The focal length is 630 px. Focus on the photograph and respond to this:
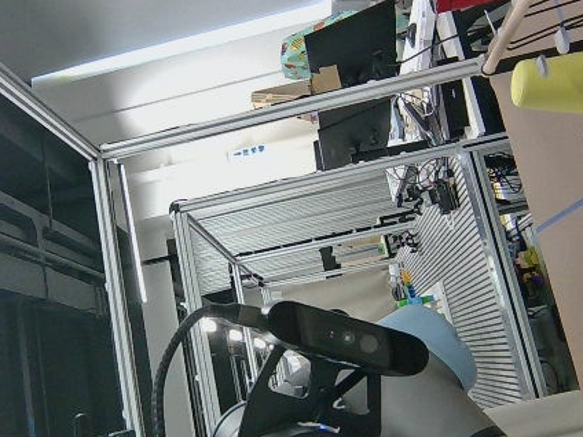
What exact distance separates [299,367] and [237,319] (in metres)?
0.050

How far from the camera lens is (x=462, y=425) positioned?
0.418 meters

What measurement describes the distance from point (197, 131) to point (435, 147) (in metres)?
0.978

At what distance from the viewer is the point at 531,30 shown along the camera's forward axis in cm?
114.1

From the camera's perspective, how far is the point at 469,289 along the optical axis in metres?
2.284

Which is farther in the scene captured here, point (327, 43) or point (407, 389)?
point (327, 43)

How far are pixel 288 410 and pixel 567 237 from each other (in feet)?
3.355

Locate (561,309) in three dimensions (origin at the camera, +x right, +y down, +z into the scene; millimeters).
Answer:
(543, 186, 1331)

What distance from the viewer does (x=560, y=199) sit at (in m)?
1.216

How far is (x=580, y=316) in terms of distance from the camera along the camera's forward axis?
1.238 m

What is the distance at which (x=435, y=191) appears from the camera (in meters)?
2.385

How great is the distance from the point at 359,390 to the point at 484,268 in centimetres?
175.1

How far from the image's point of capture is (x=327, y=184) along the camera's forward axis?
2551mm

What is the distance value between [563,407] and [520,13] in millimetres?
1224

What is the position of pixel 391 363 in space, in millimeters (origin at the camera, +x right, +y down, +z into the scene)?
(52, 76, 336)

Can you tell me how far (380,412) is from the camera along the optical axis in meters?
0.345

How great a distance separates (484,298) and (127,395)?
1225 millimetres

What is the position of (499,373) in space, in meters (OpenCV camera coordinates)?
(0.672, 0.503, 2.113)

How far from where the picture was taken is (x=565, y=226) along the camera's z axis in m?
1.221
